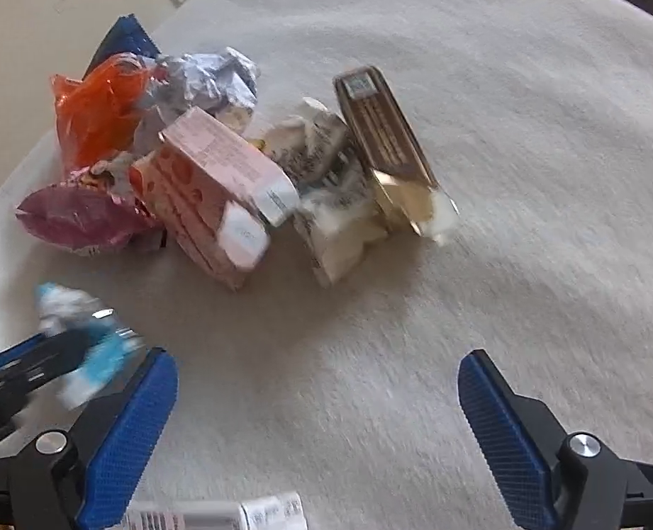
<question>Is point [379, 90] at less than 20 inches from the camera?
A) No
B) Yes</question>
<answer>B) Yes</answer>
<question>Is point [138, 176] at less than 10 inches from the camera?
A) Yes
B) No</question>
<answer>A) Yes</answer>
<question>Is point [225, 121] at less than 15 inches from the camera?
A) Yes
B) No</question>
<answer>A) Yes</answer>
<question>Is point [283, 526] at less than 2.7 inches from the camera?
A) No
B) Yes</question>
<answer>A) No</answer>
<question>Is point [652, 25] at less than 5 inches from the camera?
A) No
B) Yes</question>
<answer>A) No</answer>
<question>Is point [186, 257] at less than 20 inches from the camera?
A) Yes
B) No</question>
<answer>A) Yes</answer>
